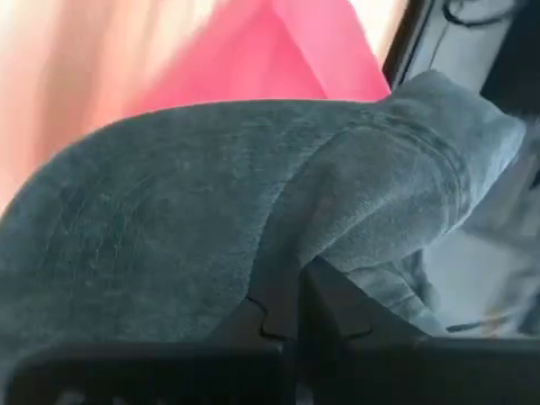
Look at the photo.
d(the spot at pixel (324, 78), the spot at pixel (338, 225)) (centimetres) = 24.1
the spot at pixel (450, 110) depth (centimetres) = 12.7
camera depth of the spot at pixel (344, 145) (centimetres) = 11.8
